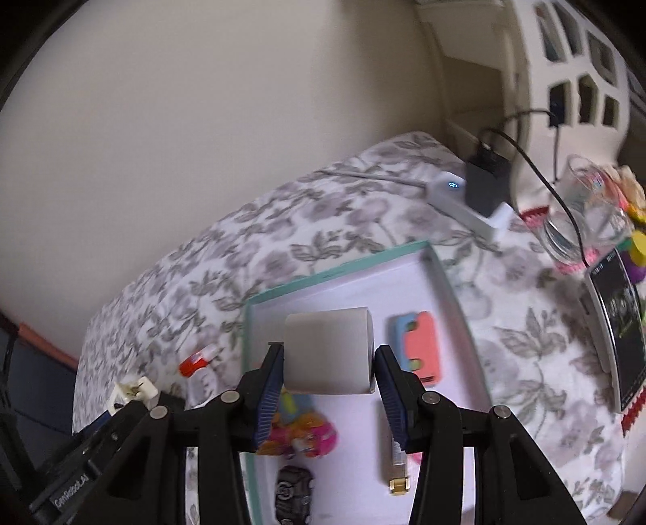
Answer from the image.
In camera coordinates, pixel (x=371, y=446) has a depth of 0.19 meters.
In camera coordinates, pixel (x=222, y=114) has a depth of 0.35 meters.
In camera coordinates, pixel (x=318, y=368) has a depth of 0.11 meters.
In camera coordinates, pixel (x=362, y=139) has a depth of 0.44 meters.
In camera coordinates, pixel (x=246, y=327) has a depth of 0.29 meters.
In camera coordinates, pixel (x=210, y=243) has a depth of 0.46 meters.
